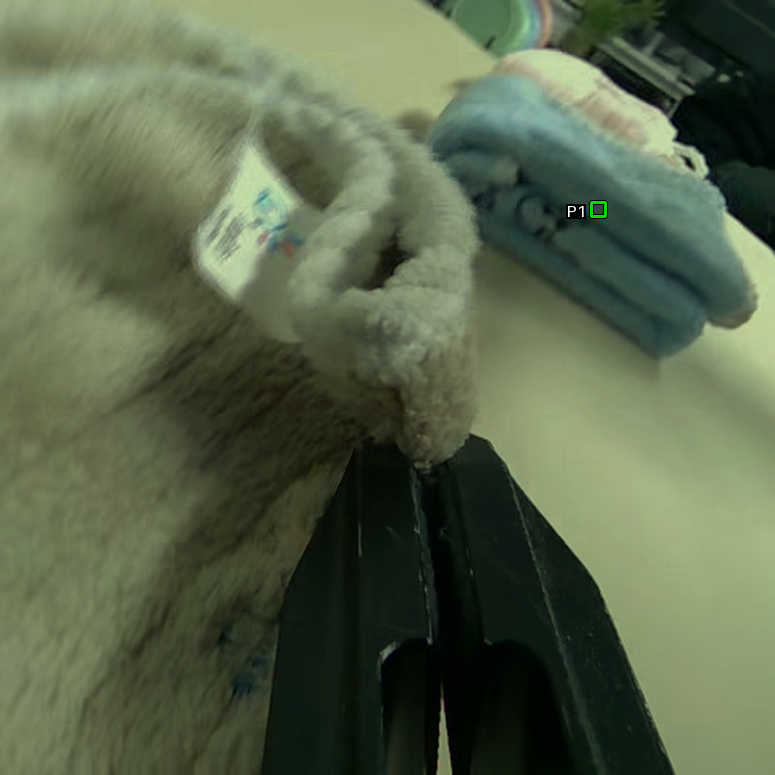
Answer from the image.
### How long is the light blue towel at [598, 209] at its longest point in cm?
Approximately 15.3 cm.

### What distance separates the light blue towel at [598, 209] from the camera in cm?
25.7 cm.

